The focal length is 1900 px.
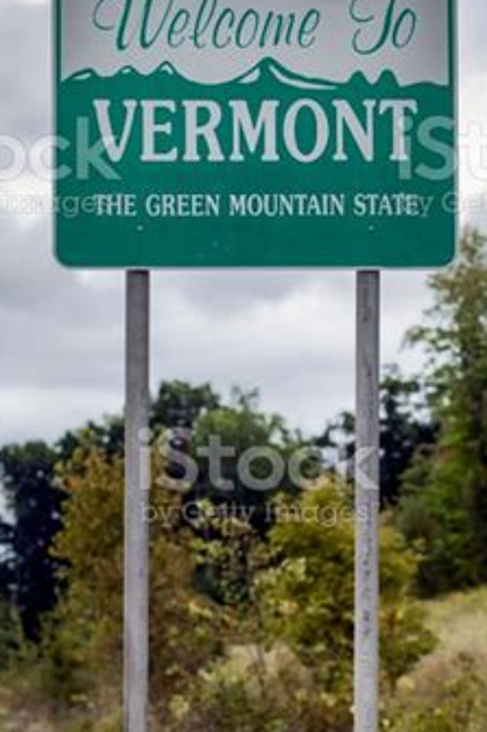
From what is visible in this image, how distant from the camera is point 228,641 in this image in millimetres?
22744

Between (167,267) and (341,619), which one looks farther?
(341,619)

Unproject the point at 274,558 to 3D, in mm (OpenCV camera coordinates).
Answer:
(379, 2384, 23449)

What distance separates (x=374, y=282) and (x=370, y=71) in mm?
839

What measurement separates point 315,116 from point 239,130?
304 millimetres

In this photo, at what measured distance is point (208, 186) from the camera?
24.5 ft

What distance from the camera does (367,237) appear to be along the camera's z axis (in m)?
7.43

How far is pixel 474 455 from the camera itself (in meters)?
60.7

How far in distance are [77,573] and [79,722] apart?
6.21 metres

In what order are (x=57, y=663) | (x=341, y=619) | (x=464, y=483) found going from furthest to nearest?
(x=464, y=483) → (x=57, y=663) → (x=341, y=619)

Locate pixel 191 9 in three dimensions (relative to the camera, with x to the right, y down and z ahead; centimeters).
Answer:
(-21, -140, 758)

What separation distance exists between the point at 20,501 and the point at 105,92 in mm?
58710

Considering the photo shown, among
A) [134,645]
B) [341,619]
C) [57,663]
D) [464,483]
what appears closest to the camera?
[134,645]

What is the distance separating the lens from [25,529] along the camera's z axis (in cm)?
6491

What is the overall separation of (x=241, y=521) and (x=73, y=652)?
12.3 metres

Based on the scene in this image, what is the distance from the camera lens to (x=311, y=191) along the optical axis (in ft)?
24.5

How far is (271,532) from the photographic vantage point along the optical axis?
70.1ft

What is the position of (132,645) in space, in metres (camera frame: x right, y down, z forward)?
(-0.43, 1.08, 7.31)

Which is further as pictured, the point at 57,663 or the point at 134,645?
the point at 57,663

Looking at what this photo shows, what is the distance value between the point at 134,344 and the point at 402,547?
49.7 feet

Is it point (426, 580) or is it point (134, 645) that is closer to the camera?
point (134, 645)

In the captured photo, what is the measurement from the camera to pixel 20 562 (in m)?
64.1

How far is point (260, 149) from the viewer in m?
7.50
